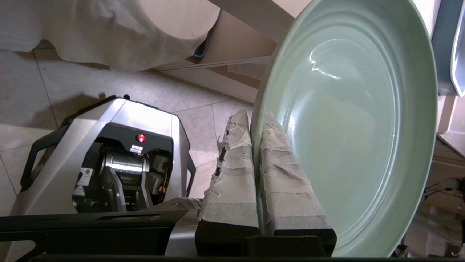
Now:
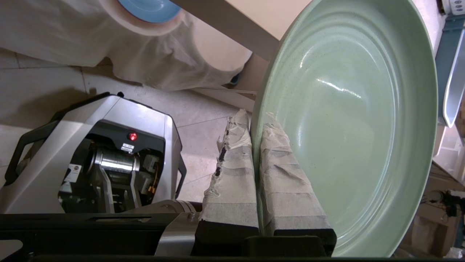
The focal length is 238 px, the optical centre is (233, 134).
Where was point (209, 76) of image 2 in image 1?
[167, 48]
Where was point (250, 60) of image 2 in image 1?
[216, 24]
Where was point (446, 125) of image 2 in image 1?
[456, 94]
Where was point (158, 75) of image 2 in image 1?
[108, 50]
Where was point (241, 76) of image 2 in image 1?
[207, 45]
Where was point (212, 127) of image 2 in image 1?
[195, 116]
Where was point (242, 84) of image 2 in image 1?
[209, 55]
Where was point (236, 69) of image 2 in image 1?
[199, 37]
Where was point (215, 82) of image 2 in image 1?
[177, 56]
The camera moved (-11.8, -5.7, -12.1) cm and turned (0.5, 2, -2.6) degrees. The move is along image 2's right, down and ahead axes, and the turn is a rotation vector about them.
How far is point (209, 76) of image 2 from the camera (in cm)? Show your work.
In image 1: (167, 48)
Lens distortion: small
Corrected for the turn = (167, 48) rotated by (-0.5, -2, 2.6) degrees = (162, 46)
Disparity in x = 162 - 209 = -47 px
Pixels from centre = 162 - 233 = -71 px
Depth = (focal length * move right - pixels from centre * move ahead) / disparity = (238 * (-11.8) - (-71) * (-12.1)) / (-47) = (-2808.4 - 859.1) / (-47) = -3667.5 / (-47) = 78.0 cm
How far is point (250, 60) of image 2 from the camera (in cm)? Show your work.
In image 1: (216, 24)
Lens distortion: small
Corrected for the turn = (216, 24) rotated by (-0.5, -2, 2.6) degrees = (213, 25)
Disparity in x = 213 - 250 = -37 px
Pixels from centre = 213 - 233 = -20 px
Depth = (focal length * move right - pixels from centre * move ahead) / disparity = (238 * (-11.8) - (-20) * (-12.1)) / (-37) = (-2808.4 - 242) / (-37) = -3050.4 / (-37) = 82.4 cm
